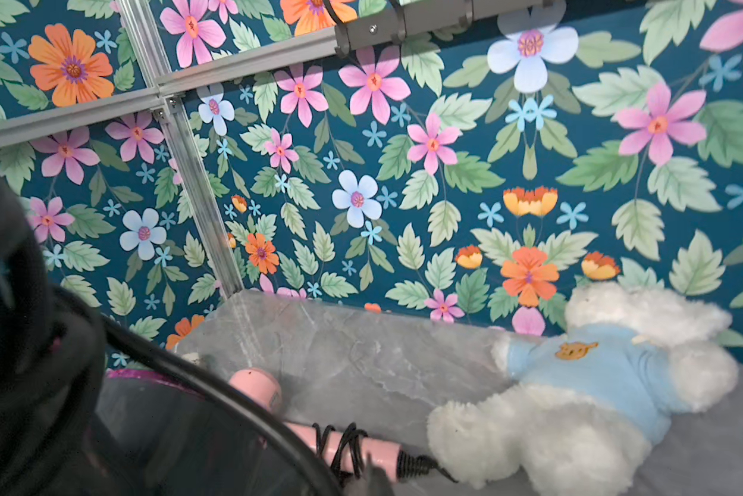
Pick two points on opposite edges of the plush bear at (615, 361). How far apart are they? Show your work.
True size ≈ 25.3 cm
Opposite edges: (493, 479), (683, 297)
Apparent size = √((683 − 493)² + (479 − 297)²) = 263 px
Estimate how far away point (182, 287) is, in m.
0.827
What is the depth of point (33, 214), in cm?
61.4
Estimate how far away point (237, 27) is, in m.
0.605
